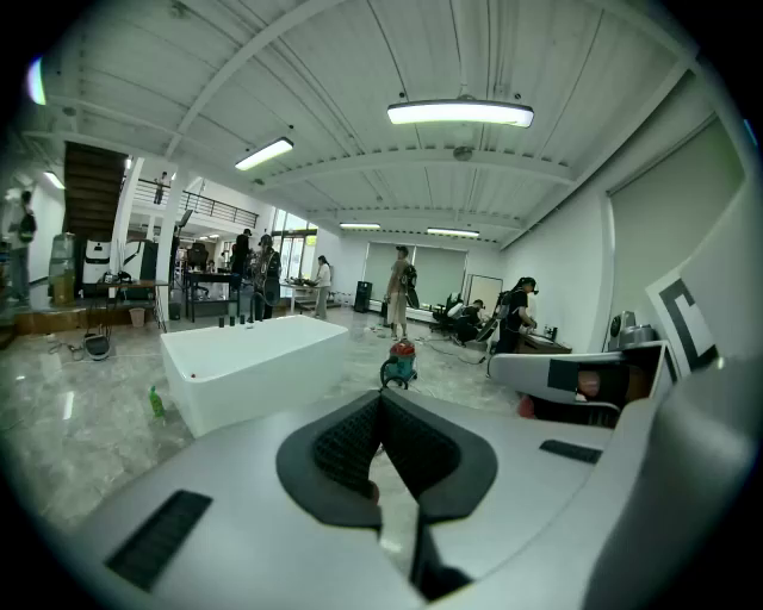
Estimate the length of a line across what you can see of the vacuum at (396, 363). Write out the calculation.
Physical size ≈ 37.3 cm
Opposite edges: (383, 363), (414, 363)
Size in pixels = 414 - 383 = 31 px
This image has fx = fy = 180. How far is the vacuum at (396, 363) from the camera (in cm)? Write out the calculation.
Distance from the camera = focal length × physical size / size in pixels = 180 × 37.3 / 31 = 216.6 cm
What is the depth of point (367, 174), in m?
2.804
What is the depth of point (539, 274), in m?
2.743
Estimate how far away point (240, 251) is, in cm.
322.4
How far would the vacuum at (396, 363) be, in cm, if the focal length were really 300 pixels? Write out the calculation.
Distance from the camera = focal length × physical size / size in pixels = 300 × 37.3 / 31 = 361.0 cm
